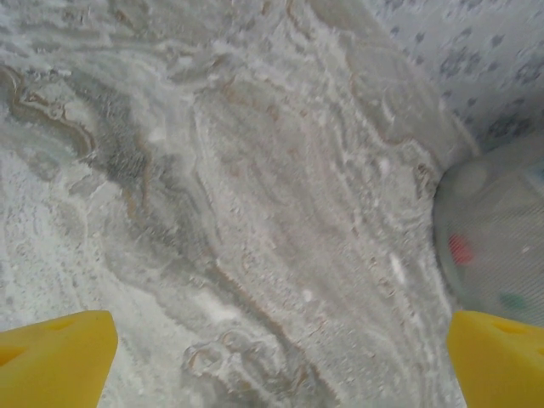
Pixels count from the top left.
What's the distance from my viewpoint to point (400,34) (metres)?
0.437 m
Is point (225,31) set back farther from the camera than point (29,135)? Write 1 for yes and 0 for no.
1
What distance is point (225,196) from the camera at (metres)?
0.268 m
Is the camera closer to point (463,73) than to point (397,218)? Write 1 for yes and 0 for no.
0
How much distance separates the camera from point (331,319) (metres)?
0.291 m
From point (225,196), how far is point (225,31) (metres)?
0.155 m
